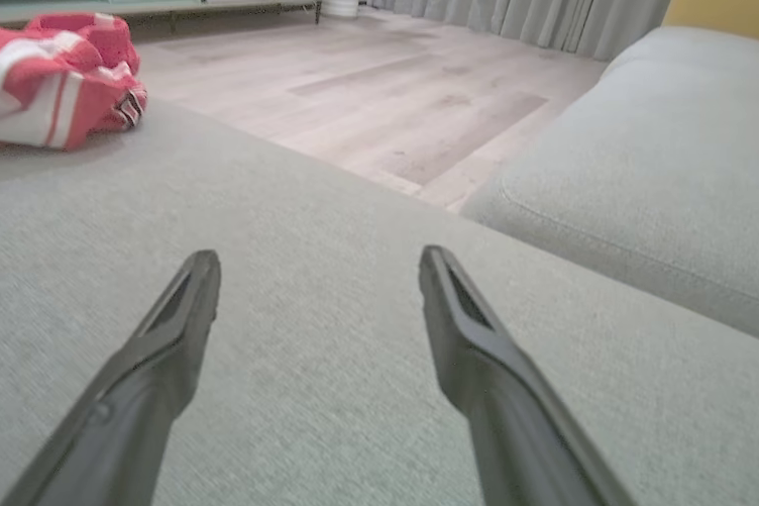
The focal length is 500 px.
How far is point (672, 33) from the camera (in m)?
1.792
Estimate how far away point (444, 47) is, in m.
2.868
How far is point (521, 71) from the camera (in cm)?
255.7
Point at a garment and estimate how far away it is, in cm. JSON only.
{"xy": [31, 86], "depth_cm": 33.4}
